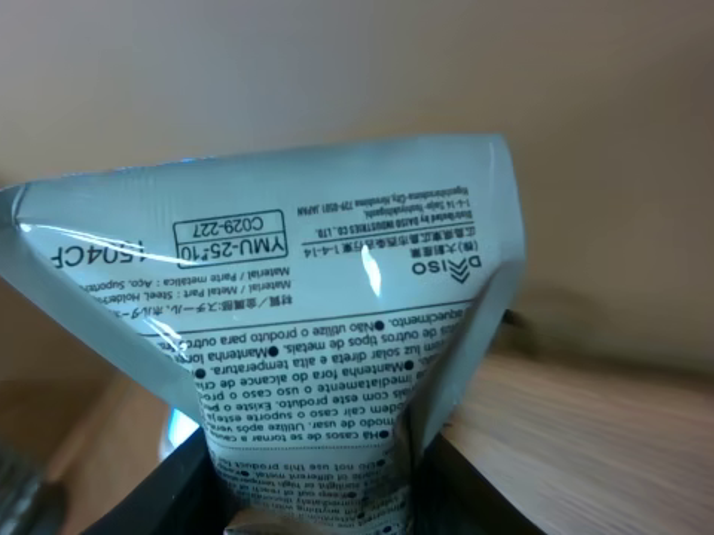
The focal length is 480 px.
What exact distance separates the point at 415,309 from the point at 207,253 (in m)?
0.029

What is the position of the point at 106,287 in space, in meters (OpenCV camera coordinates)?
(-0.034, 0.003, 0.062)

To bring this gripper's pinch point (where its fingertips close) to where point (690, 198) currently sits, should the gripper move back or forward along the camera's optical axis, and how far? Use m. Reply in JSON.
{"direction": "forward", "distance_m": 0.027}

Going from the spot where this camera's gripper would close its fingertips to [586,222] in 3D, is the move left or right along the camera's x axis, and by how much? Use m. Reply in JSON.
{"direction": "right", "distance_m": 0.073}

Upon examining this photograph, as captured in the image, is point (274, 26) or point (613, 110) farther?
point (274, 26)

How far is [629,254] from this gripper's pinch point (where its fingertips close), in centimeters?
10.6

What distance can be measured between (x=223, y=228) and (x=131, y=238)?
13 mm

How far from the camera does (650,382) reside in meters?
0.161

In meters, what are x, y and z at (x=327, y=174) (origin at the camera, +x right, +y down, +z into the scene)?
(-0.004, -0.013, 0.065)

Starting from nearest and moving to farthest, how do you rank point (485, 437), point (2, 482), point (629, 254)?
point (629, 254) < point (485, 437) < point (2, 482)

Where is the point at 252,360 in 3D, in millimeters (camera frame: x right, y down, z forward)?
(-14, 13, 65)

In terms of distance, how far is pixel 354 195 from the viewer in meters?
0.066

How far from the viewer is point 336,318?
2.58 inches

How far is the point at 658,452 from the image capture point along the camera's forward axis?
0.147 meters

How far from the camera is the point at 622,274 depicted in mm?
149

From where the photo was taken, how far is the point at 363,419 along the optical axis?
0.224ft

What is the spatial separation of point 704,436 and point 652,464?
0.016 meters

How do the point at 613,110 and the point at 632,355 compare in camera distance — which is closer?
the point at 613,110

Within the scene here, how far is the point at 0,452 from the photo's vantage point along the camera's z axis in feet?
1.814

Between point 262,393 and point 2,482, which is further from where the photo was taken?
point 2,482

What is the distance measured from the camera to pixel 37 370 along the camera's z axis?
87.7 centimetres

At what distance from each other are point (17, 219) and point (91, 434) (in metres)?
0.783

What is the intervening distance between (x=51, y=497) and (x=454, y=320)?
70.4 centimetres

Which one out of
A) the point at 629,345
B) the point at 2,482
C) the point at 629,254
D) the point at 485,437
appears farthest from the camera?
the point at 2,482

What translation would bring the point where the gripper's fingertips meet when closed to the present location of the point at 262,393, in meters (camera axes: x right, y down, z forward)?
(-0.005, -0.017, -0.028)

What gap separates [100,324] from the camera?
6.4 cm

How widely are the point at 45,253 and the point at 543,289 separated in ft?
0.507
